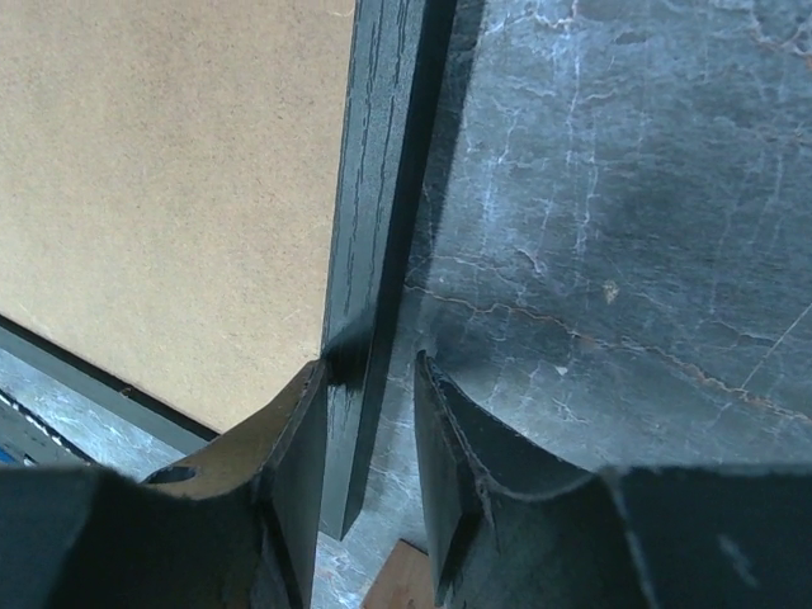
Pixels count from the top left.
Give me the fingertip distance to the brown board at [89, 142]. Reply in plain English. Measured from the fingertips, the brown board at [89, 142] is 4.4 in away.
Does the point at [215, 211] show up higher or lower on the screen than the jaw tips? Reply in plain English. In the photo, the point at [215, 211] appears higher than the jaw tips.
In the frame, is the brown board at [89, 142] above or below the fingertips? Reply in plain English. In the frame, the brown board at [89, 142] is above the fingertips.
